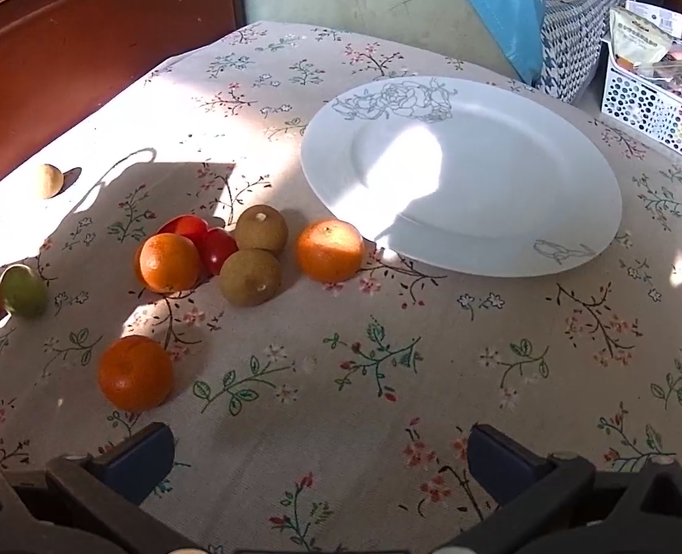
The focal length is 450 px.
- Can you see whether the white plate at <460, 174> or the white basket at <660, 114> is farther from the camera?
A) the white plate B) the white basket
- B)
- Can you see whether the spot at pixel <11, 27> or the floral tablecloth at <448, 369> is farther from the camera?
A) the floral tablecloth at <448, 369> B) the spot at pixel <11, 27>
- B)
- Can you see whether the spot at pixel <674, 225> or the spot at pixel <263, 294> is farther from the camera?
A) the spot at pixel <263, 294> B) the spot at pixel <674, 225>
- B)
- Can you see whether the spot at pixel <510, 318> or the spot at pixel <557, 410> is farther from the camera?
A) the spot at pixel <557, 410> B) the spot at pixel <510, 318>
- B)
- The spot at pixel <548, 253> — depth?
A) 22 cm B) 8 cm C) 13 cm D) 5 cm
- A)
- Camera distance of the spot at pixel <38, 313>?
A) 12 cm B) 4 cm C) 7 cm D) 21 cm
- D)
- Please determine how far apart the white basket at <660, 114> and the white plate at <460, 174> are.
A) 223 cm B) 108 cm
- B)
